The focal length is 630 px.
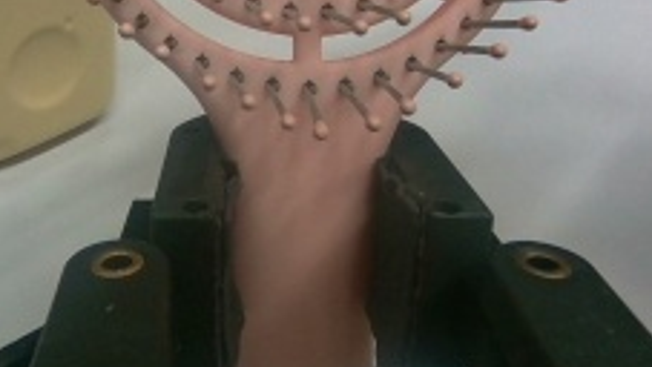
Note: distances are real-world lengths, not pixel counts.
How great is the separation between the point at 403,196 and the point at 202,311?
1.15 inches

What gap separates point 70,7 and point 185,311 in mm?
176

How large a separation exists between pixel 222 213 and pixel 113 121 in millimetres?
212

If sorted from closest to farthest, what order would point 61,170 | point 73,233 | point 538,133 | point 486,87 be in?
point 73,233
point 61,170
point 538,133
point 486,87

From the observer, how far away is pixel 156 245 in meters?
0.074

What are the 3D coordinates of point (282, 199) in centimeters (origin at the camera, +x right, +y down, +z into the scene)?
(-0.7, 0.2, 9.1)

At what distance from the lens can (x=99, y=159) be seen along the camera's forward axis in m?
0.250

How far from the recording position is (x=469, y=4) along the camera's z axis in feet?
0.282

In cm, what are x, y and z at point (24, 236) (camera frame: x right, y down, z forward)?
(-10.8, 1.9, 21.3)

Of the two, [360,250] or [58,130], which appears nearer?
[360,250]

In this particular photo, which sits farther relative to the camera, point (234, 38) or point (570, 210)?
point (234, 38)

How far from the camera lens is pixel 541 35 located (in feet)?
1.320

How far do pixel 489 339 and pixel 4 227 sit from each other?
194mm

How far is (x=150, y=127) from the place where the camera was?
270 millimetres

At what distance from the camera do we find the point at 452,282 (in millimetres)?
78

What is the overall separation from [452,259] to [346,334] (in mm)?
25

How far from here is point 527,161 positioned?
302mm

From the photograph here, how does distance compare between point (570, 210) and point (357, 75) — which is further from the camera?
point (570, 210)

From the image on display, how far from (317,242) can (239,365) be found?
0.073 feet

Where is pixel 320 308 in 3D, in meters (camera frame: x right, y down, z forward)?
(-0.001, 0.018, 0.093)

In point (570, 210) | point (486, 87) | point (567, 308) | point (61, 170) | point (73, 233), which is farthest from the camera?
point (486, 87)

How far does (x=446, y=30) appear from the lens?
0.284 feet

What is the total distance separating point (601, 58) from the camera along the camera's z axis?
0.391m
